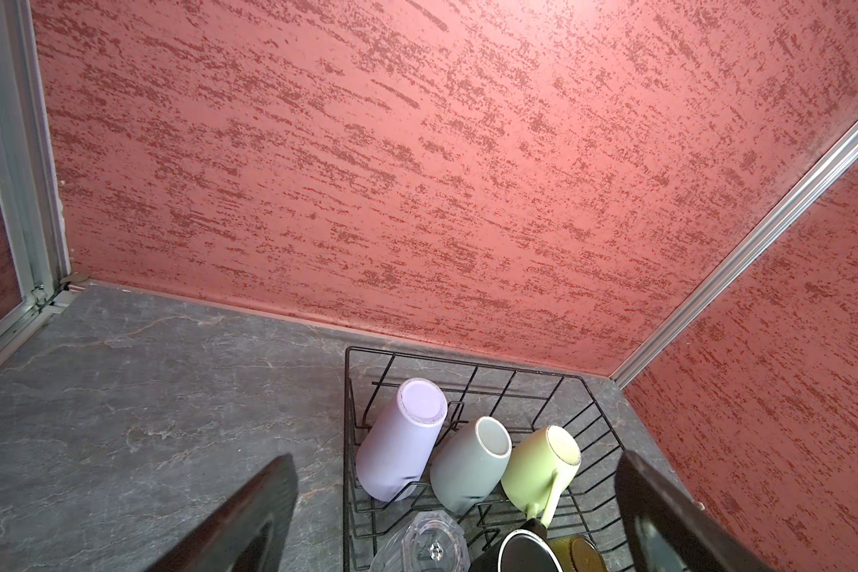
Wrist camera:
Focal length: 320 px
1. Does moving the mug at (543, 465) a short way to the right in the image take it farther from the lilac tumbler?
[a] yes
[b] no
a
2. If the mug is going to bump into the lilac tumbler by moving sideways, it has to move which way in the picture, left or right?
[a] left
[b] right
a
